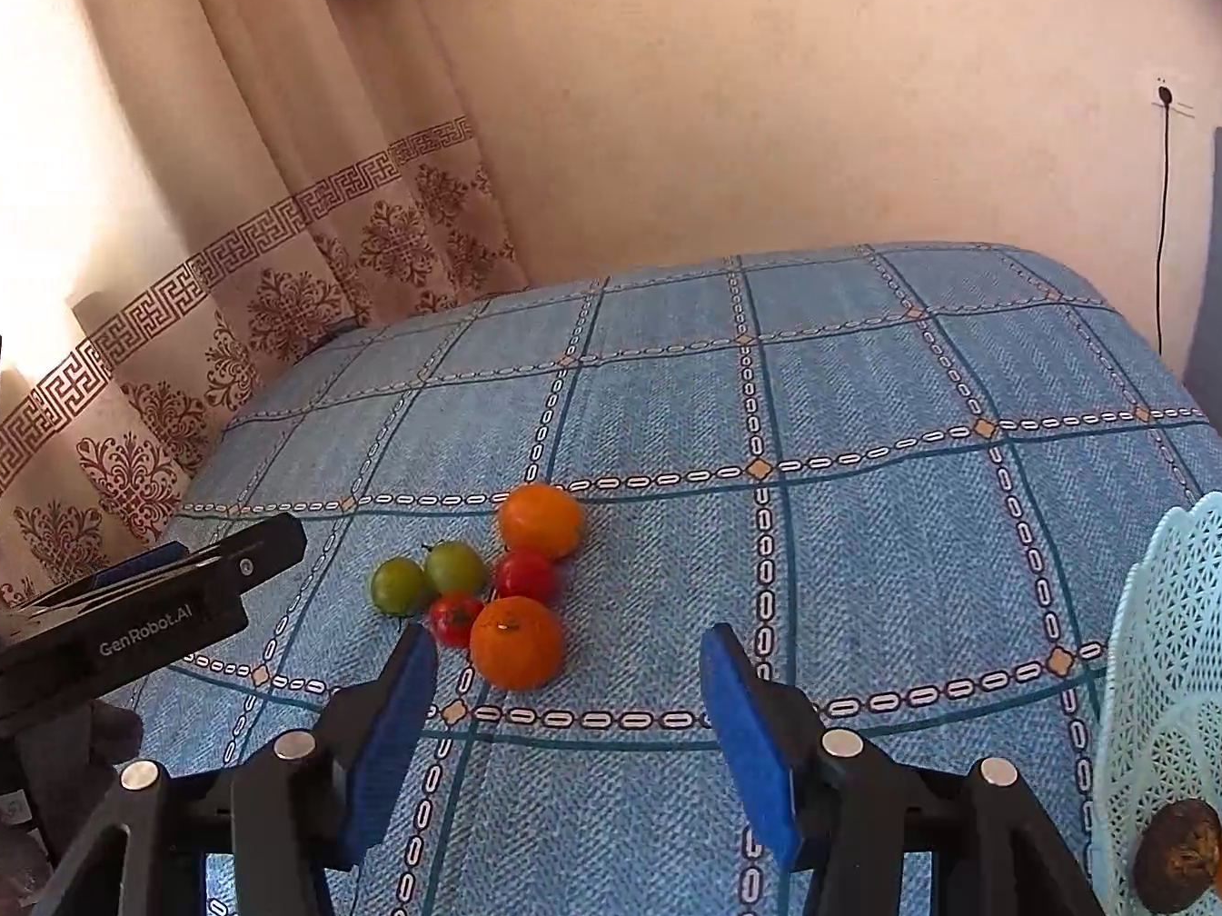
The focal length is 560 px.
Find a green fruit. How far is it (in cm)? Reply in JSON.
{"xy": [400, 591], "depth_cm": 26.1}
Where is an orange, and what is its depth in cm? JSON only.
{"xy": [516, 640], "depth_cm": 21.1}
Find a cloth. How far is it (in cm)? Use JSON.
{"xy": [905, 463], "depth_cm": 23.4}
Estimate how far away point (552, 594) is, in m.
0.248
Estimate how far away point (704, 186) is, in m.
0.926
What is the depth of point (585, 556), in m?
0.268
